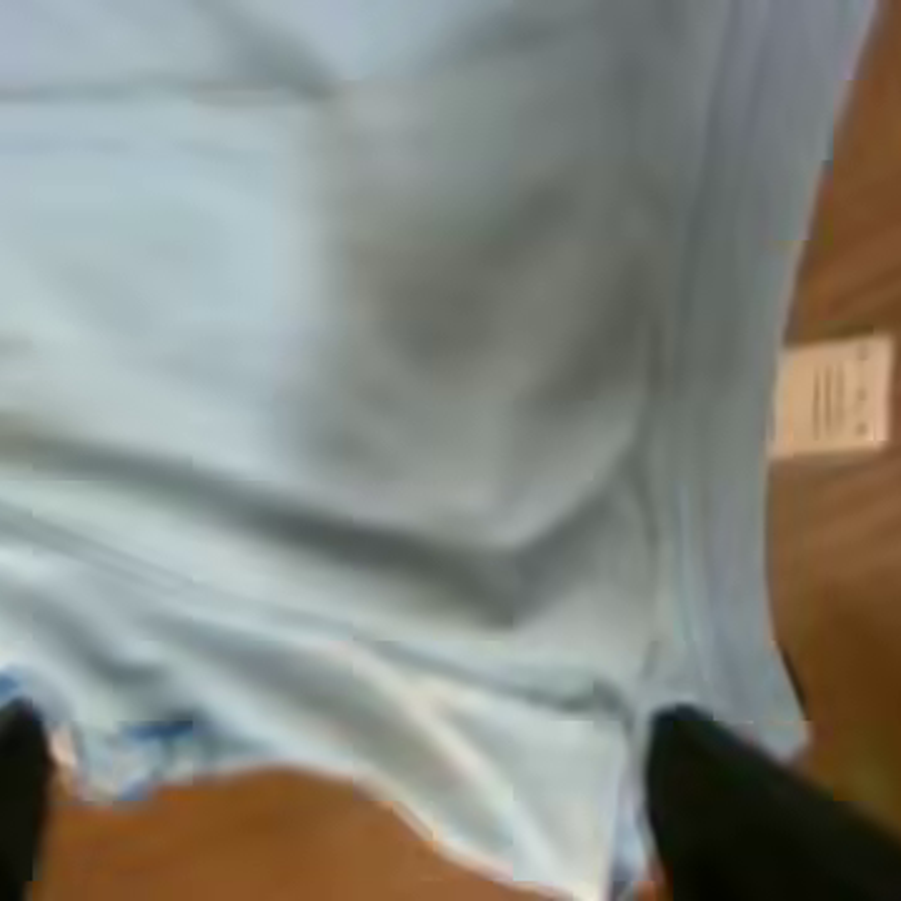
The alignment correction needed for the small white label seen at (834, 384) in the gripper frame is 104 millimetres to the right and 11 millimetres up.
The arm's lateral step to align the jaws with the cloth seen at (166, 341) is 43 millimetres to the left.
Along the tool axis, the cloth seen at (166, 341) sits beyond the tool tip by 115 millimetres.
